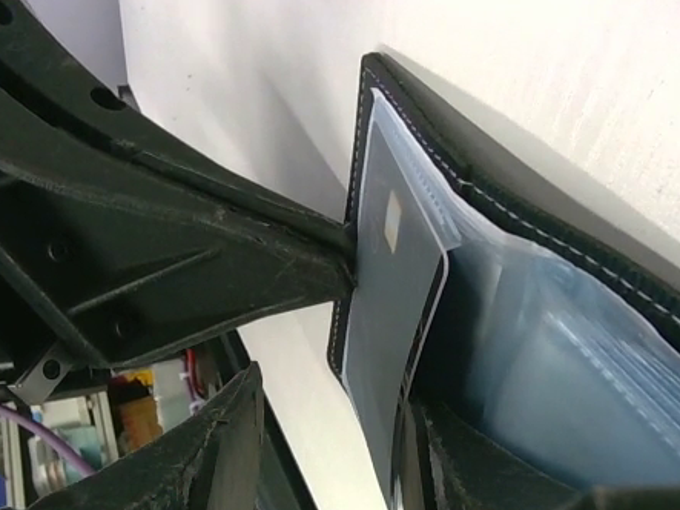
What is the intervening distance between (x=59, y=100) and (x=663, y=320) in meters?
0.146

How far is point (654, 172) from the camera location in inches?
3.23

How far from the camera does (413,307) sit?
12.2 cm

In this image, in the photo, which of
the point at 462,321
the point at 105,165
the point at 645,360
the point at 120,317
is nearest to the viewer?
the point at 645,360

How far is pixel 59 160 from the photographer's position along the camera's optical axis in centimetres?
14.6

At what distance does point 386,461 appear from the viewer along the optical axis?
5.99 inches

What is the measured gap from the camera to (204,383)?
0.425m

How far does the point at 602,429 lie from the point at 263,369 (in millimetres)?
229

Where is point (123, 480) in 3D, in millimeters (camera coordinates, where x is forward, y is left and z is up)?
(80, 30, -31)

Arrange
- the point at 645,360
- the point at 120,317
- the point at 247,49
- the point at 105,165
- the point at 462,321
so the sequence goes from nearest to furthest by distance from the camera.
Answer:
the point at 645,360 < the point at 462,321 < the point at 105,165 < the point at 120,317 < the point at 247,49

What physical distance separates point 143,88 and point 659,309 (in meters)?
0.490

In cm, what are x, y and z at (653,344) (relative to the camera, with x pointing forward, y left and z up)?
(7.6, -4.1, -1.2)

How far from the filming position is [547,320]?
9.2 centimetres

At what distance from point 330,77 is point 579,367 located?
0.374 ft

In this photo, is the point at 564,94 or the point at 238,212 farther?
the point at 238,212

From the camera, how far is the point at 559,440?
9.3 cm

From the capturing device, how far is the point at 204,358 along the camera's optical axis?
413mm

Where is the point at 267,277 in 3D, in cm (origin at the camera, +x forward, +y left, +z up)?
(16.1, 1.9, -0.6)

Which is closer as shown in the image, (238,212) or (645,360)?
(645,360)

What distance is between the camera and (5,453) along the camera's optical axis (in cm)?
214.9

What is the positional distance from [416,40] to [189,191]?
67 millimetres

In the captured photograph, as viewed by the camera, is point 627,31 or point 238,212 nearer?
point 627,31

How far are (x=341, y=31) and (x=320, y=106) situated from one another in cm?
2.6
